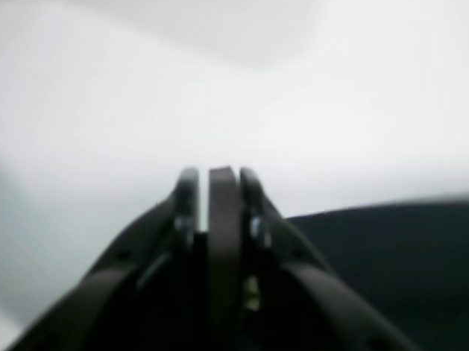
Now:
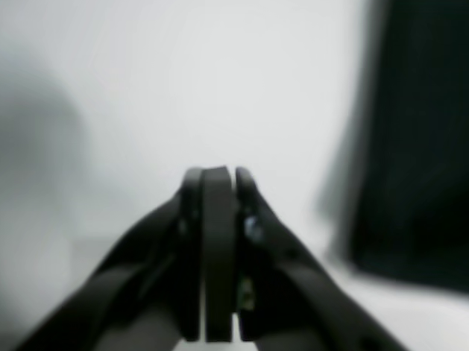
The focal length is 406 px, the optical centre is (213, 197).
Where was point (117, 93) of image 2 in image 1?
out of view
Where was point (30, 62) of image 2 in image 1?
out of view
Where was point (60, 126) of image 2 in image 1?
out of view
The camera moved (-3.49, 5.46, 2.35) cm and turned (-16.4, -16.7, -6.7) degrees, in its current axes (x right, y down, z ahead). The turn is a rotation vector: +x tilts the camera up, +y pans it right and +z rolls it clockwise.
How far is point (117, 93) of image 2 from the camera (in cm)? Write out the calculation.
Match in image 1: out of view, so can't triangulate
Depth by eye ≈ 25.5 cm
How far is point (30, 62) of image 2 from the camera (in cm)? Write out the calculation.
Match in image 1: out of view, so can't triangulate
Depth by eye ≈ 26.8 cm
